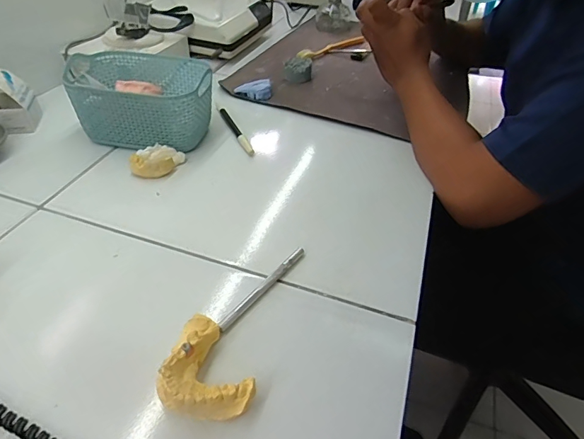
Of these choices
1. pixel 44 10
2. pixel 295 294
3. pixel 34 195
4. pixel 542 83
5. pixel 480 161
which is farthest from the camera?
pixel 44 10

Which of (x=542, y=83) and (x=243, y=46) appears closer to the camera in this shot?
(x=542, y=83)

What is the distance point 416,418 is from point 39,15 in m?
1.241

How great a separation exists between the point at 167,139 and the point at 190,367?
0.305m

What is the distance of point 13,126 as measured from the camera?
0.530m

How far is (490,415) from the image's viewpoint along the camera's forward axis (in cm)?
106.2

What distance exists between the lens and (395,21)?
0.576 metres

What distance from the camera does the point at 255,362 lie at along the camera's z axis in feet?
1.061

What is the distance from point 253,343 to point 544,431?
1.009 metres

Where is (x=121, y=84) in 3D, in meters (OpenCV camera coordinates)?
(-0.221, -0.175, 0.535)

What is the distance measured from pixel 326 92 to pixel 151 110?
312mm

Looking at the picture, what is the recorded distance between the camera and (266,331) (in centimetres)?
34.6

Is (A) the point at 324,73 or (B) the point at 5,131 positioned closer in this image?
(B) the point at 5,131

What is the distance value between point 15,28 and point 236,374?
0.700m

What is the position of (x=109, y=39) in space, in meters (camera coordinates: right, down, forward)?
(-0.300, -0.297, 0.678)

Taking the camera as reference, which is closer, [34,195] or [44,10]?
[34,195]

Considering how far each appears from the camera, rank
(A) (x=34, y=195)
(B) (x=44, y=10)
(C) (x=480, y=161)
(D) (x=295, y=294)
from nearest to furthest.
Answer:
(D) (x=295, y=294) < (C) (x=480, y=161) < (A) (x=34, y=195) < (B) (x=44, y=10)

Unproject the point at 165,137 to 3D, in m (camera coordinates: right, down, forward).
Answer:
(-0.157, -0.101, 0.507)

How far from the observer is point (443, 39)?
73.1cm

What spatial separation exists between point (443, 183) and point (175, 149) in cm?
32.6

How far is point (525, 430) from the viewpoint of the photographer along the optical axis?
1029mm

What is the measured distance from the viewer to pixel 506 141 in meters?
0.425

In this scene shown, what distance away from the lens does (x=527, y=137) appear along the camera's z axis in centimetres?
40.7
